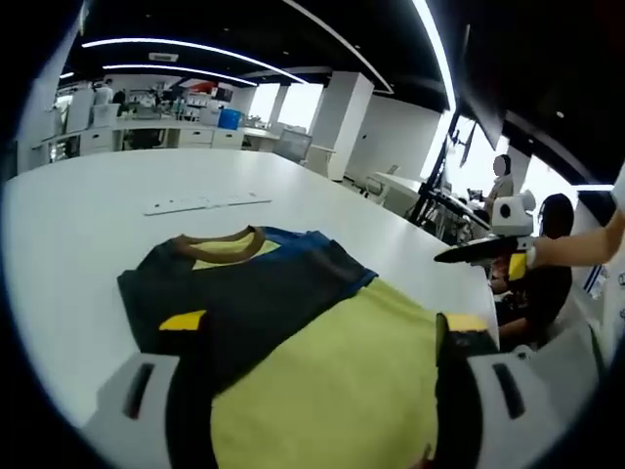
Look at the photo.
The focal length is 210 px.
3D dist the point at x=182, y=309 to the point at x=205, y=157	0.7 m.
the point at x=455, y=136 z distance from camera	1.4 m.
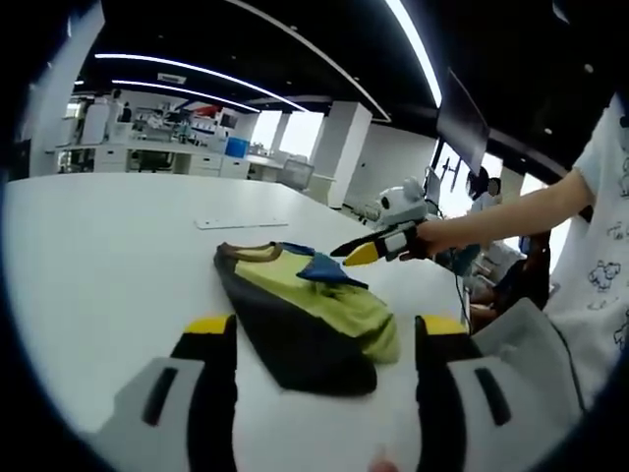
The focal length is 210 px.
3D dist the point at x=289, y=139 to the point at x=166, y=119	4.0 m.
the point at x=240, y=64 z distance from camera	3.3 m.
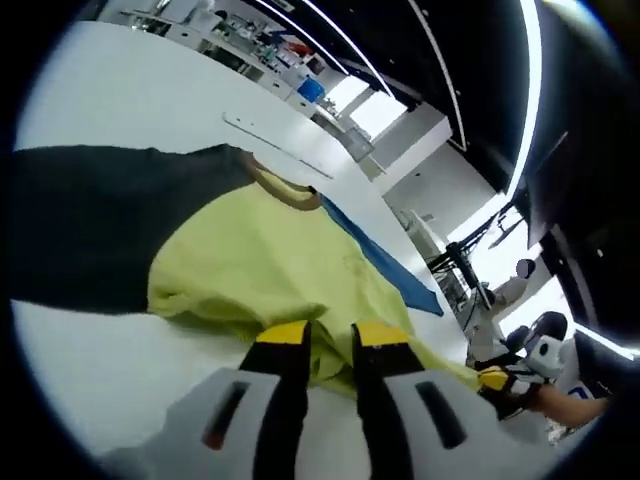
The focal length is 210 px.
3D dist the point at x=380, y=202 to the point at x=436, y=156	4.9 m.
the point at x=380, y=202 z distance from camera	0.8 m.
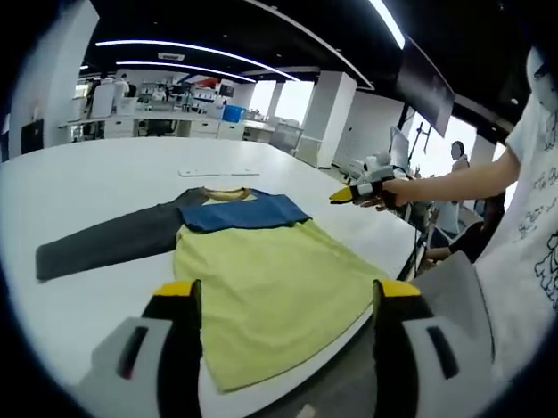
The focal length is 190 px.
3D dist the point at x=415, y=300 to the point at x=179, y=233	0.3 m.
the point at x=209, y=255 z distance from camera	0.3 m.
